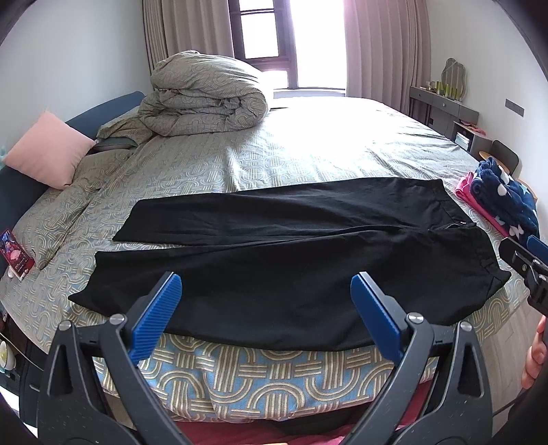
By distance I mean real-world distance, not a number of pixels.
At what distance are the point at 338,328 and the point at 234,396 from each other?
140mm

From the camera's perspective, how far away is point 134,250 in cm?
32.0

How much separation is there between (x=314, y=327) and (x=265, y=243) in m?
0.144

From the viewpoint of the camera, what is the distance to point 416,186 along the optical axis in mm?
417

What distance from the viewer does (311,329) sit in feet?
0.710

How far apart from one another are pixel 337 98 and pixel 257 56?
3.781ft

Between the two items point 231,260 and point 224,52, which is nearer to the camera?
point 231,260

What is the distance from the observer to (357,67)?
1.798 m

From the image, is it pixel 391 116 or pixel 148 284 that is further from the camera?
pixel 391 116

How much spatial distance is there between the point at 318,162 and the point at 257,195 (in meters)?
0.214

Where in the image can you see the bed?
(308,151)

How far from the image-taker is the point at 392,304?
0.265 ft

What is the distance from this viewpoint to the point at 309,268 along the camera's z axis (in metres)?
0.279

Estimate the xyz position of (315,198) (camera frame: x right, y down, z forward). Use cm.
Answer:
(9.7, -4.0, 40.3)

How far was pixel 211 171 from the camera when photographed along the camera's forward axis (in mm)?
532

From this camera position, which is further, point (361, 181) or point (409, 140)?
point (409, 140)

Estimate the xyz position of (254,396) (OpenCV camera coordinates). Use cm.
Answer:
(-1.2, 18.2, 16.0)

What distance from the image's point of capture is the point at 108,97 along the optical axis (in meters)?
0.975
